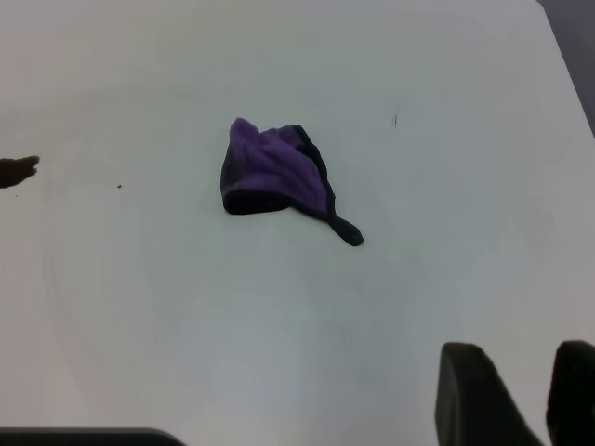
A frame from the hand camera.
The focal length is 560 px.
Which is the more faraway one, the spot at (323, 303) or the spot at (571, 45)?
the spot at (571, 45)
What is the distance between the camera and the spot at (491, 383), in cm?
10.5 centimetres
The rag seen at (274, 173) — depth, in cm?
56.7 centimetres
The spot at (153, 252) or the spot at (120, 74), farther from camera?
the spot at (120, 74)
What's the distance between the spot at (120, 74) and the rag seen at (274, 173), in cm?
24.9 centimetres
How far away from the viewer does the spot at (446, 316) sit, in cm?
50.7 centimetres
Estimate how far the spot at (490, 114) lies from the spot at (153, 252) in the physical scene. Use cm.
40.0 centimetres
